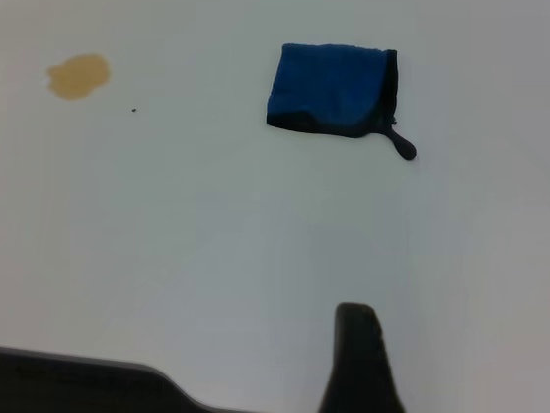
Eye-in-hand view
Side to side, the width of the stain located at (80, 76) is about 6.3 cm.
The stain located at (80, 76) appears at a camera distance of 62.1 cm.
